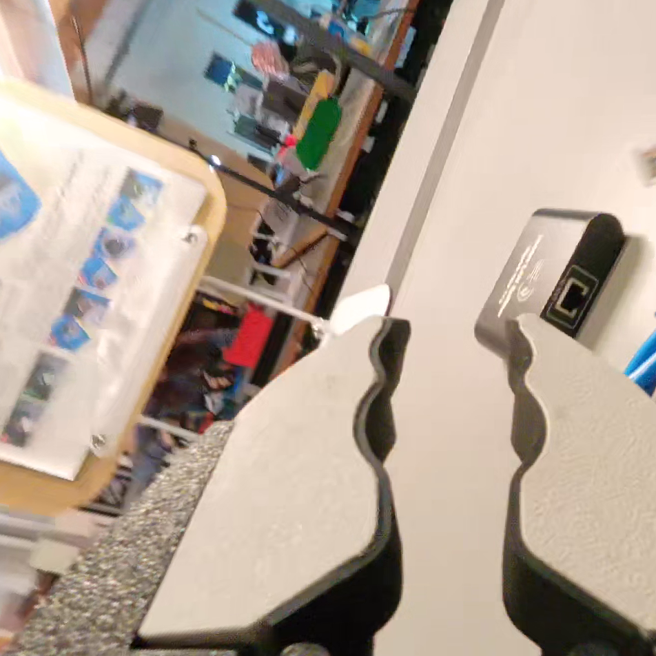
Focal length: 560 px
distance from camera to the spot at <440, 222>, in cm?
43.9cm.

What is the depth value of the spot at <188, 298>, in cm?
55.4cm.

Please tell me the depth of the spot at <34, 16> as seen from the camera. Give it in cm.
448.0cm.

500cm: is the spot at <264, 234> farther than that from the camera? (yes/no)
No.

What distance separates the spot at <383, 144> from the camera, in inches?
75.9in.

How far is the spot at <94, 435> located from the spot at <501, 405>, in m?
0.375m.

